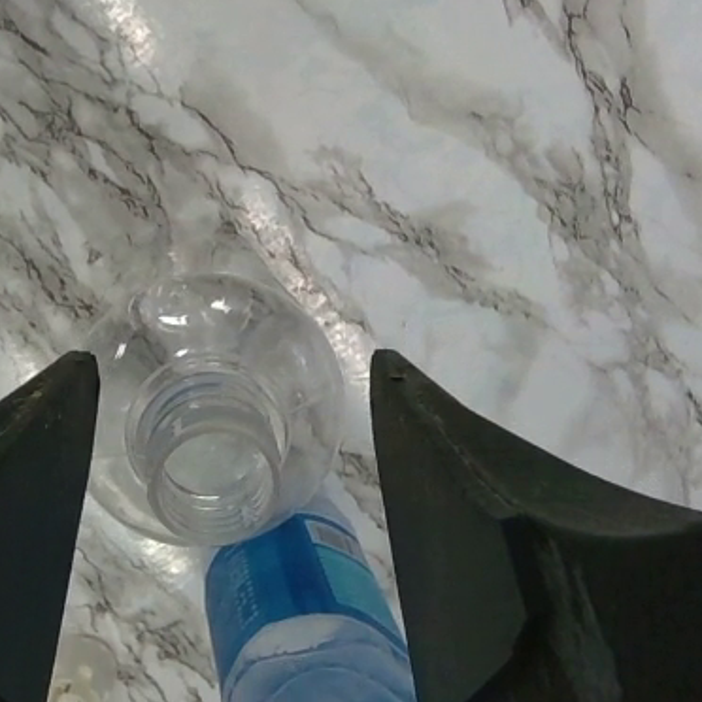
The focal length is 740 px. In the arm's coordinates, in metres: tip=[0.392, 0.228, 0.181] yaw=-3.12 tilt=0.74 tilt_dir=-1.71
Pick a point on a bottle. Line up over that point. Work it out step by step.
Bottle: pixel (304, 633)
Spot straight below the gripper: (192, 263)
Gap right in the picture ≈ 0.025 m
Gap up in the picture ≈ -0.098 m
Picture right, in the arm's axes = (cos(yaw), sin(yaw)) = (cos(-3.12), sin(-3.12)) = (-1.000, -0.022)
Picture up, in the arm's axes = (-sin(yaw), cos(yaw)) = (0.022, -1.000)
Move = gap right × picture right + gap up × picture up = 0.025 × (-1.000, -0.022) + (-0.098) × (0.022, -1.000) = (-0.027, 0.097) m
New position = tip + move = (0.392, 0.228) + (-0.027, 0.097) = (0.365, 0.325) m
Distance to move = √((-0.027)² + 0.097²) = 0.101 m
Lined up already (within 0.02 m)? 0.101 ≥ 0.02, so no
